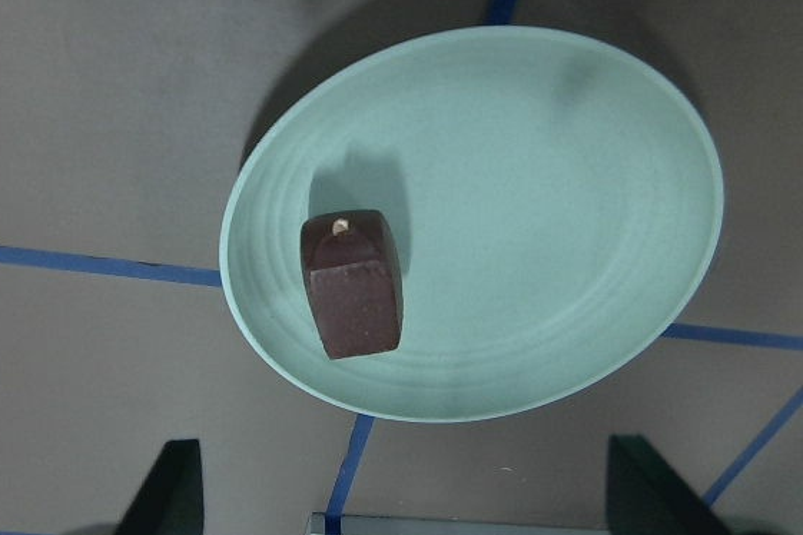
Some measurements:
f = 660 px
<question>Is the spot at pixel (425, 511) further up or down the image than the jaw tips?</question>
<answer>In the image, the spot at pixel (425, 511) appears further down.</answer>
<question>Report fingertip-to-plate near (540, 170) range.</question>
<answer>The fingertips are 14.4cm from the plate near (540, 170).</answer>
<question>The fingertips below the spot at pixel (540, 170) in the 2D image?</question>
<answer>Yes.</answer>
